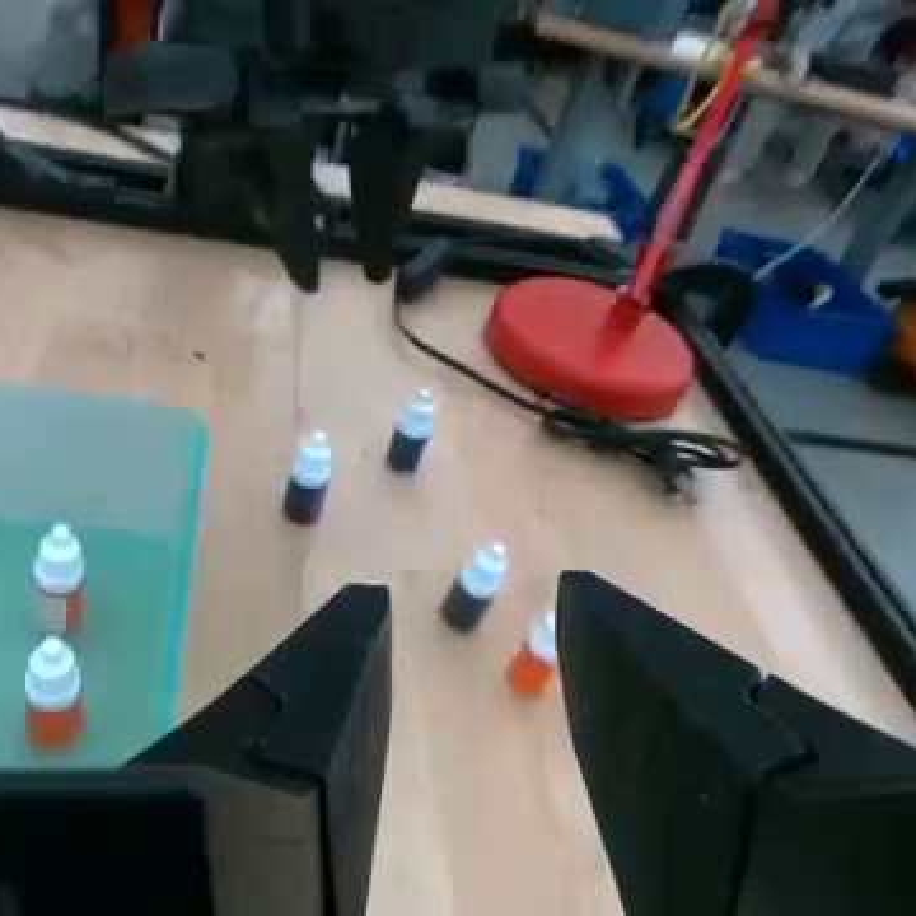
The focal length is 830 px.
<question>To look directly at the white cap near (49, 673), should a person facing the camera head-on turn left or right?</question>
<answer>right</answer>
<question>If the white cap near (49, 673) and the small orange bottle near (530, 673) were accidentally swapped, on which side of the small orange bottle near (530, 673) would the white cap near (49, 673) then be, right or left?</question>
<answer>right</answer>
